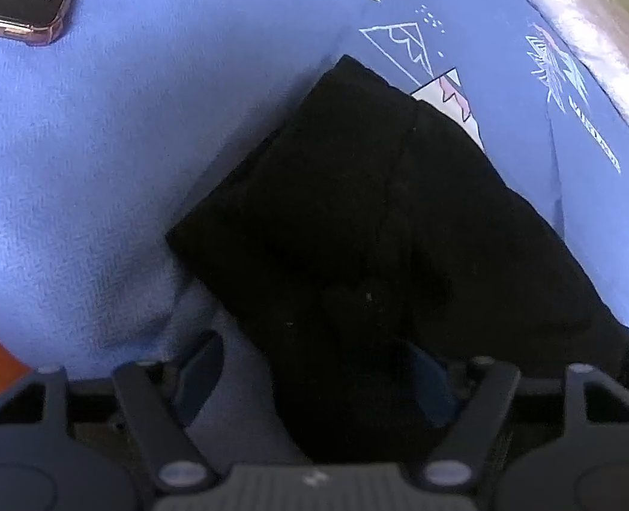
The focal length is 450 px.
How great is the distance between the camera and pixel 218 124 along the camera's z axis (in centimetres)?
19.4

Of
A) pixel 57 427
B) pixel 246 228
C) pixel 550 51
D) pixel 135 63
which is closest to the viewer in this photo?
pixel 57 427

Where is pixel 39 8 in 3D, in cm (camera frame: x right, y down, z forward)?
(-12.1, -10.6, 14.6)

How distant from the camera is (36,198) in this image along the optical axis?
0.449 ft

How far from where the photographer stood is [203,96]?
195 millimetres

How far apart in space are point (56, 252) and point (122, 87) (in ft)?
0.260

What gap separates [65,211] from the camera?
142 mm

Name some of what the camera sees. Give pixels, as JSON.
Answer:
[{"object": "black fabric pants", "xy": [364, 207]}]

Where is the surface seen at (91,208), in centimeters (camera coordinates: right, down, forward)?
(-8.1, -1.6, 14.7)

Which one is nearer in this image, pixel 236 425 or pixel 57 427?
pixel 57 427

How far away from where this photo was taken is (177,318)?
5.99 inches

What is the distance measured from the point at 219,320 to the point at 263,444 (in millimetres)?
50

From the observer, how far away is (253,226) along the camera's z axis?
139 millimetres

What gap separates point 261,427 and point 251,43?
0.196 meters

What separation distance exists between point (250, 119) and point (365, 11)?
182 millimetres

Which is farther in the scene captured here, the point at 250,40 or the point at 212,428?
the point at 250,40

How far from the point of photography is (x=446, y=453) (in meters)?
0.064

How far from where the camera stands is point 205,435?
0.489ft
